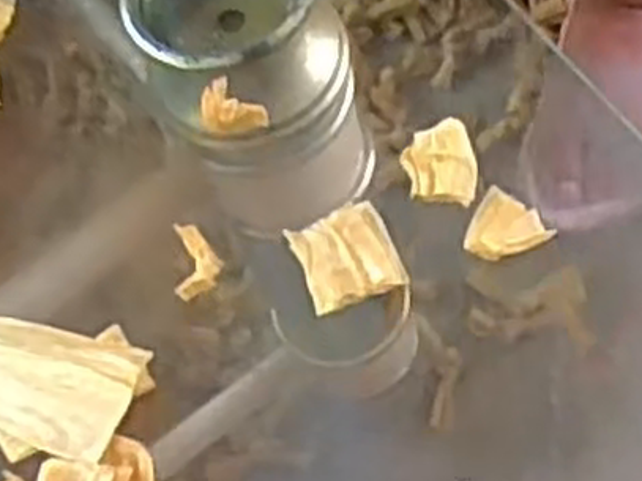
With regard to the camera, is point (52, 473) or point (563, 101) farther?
point (563, 101)

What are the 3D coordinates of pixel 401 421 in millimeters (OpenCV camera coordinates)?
(55, 125, 813)

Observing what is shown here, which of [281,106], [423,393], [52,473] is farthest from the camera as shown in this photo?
[423,393]

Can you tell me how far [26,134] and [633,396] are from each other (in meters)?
0.64

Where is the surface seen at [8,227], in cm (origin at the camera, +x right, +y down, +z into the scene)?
(-22.7, -0.9, 87.0)

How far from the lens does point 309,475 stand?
81.9cm

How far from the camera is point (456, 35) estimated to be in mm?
923

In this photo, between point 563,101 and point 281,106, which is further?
point 563,101

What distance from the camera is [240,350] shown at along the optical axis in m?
0.81

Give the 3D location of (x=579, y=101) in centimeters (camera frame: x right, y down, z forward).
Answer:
(18.7, -10.0, 85.4)

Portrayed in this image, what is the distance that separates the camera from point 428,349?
822 millimetres

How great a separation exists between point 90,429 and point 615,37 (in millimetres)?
596

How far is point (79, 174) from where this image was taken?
903 mm

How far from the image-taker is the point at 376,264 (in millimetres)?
365

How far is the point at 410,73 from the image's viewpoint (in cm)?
90.9

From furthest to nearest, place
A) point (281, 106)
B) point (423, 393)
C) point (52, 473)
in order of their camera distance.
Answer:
1. point (423, 393)
2. point (281, 106)
3. point (52, 473)

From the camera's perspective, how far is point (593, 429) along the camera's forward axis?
33.0cm

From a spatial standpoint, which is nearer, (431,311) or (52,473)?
(52,473)

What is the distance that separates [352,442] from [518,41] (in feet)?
1.09

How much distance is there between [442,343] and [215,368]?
0.519ft

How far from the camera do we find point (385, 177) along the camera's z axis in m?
0.89

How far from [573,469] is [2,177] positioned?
628 millimetres

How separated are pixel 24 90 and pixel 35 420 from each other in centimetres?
56.6
